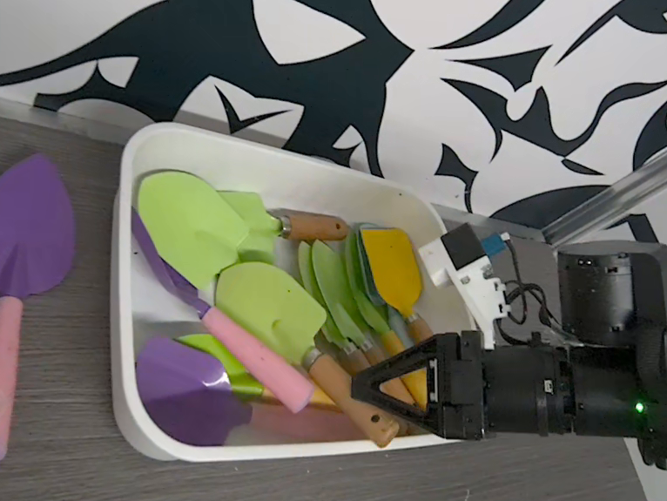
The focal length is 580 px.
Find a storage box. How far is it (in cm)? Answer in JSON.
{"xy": [304, 184], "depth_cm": 57.8}
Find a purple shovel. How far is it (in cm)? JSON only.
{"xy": [25, 216], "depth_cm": 43.6}
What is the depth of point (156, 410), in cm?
42.0
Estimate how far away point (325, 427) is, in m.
0.48
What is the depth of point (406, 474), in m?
0.55
